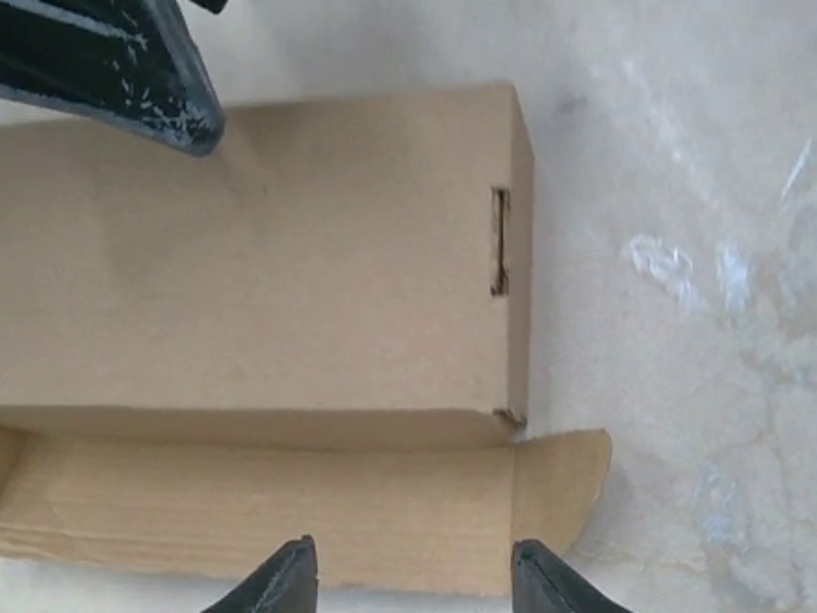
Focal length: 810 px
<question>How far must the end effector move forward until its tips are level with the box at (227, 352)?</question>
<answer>Something like 0.080 meters.</answer>
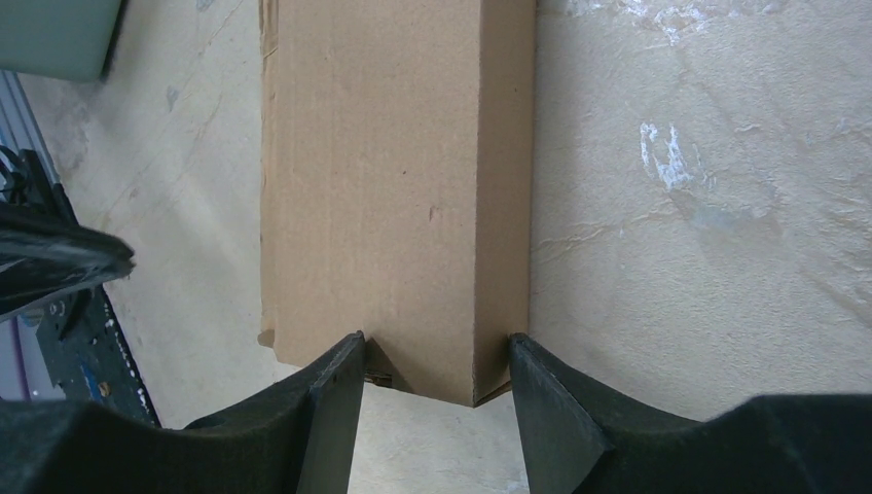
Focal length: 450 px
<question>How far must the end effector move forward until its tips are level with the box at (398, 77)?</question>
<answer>Something like 0.057 meters.</answer>
